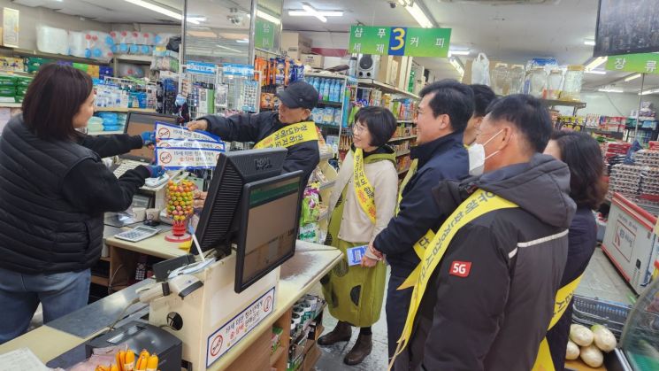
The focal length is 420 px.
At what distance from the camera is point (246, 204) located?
4.19 ft

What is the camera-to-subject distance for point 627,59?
7.89 meters

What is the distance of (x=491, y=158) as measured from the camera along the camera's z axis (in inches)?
60.8

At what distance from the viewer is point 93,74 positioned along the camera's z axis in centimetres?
812

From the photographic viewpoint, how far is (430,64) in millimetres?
16250

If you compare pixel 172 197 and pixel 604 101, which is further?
pixel 604 101

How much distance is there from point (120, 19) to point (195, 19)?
29.7 ft

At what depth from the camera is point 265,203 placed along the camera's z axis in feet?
4.59

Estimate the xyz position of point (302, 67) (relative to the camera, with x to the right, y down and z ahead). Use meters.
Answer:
(-0.29, -1.29, 4.63)

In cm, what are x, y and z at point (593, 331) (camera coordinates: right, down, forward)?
(161, 89, 256)

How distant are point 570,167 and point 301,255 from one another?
4.97ft

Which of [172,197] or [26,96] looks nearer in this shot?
[26,96]

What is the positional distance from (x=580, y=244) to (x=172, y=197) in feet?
7.07

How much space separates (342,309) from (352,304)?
0.31ft

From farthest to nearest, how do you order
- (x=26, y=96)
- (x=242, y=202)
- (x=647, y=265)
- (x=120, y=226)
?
(x=647, y=265) > (x=120, y=226) > (x=26, y=96) > (x=242, y=202)

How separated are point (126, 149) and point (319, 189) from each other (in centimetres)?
225

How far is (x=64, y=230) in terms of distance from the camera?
1.81m

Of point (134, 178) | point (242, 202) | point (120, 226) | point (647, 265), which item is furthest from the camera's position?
point (647, 265)

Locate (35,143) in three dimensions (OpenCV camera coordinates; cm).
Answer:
(-122, -17, 175)

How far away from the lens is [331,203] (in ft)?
10.6

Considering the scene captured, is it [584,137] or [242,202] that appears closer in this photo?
[242,202]

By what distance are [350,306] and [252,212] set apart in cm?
190

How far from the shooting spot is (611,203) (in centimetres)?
662
